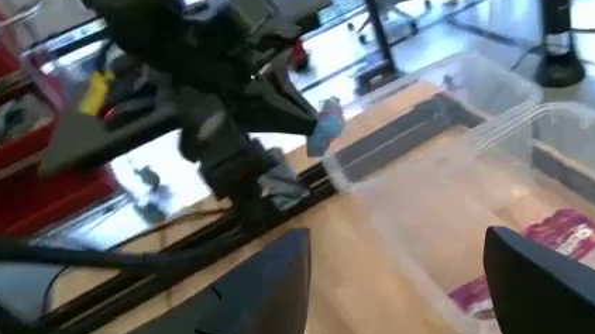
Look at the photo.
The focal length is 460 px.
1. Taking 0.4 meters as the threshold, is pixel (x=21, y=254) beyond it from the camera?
Yes
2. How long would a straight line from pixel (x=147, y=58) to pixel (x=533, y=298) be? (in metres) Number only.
0.403
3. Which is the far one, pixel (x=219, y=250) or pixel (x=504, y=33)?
pixel (x=504, y=33)
